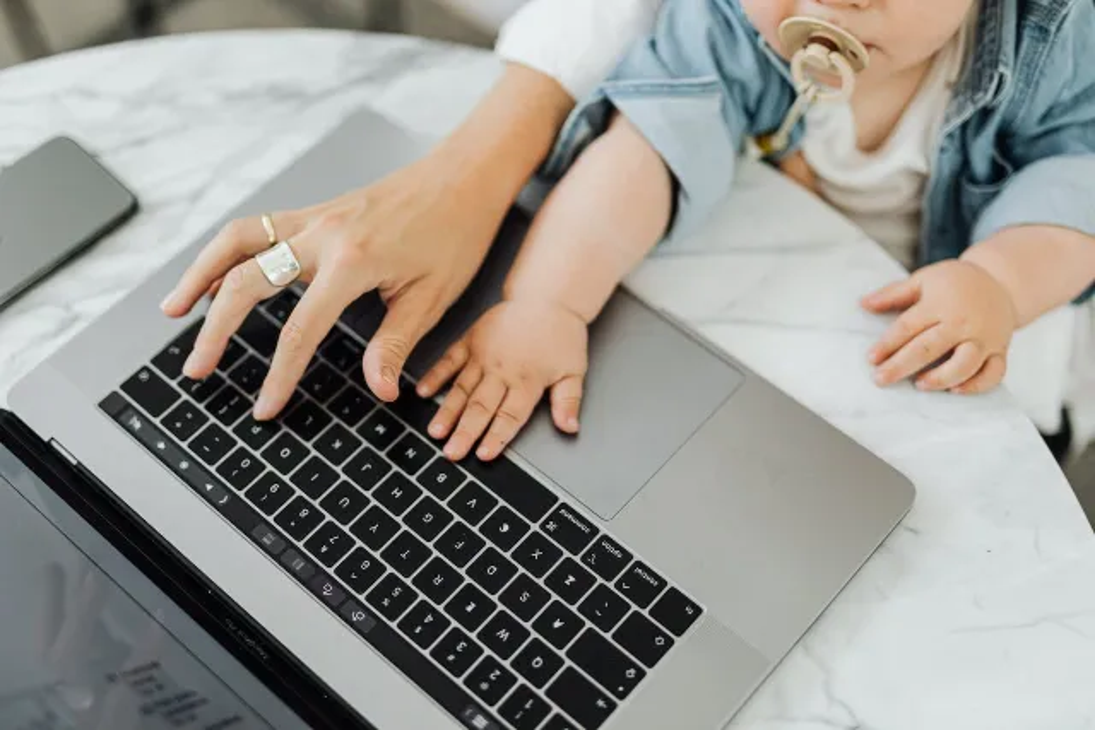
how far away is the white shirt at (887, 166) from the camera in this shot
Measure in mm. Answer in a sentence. The depth is 839mm.
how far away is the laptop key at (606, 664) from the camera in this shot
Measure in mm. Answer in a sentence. The depth is 684mm.
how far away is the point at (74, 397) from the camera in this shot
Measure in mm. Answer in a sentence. The depth is 736mm.
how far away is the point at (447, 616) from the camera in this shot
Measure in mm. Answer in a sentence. The depth is 693mm.
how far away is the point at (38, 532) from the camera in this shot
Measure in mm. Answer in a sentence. The depth is 701mm.
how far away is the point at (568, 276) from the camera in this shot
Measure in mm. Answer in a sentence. The depth is 758mm.
